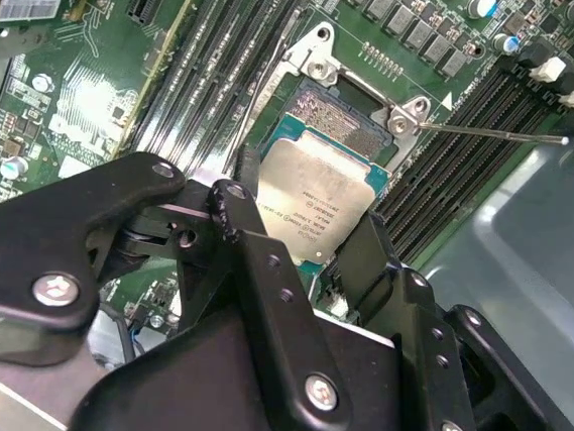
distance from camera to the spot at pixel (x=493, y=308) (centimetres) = 18.2
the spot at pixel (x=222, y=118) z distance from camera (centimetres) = 18.7
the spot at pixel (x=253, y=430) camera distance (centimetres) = 5.8
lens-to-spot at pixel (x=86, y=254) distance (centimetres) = 6.8
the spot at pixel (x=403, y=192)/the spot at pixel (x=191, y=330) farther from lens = spot at pixel (x=403, y=192)
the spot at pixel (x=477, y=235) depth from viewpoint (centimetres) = 21.3
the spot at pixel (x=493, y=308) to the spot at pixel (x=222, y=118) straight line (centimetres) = 15.2
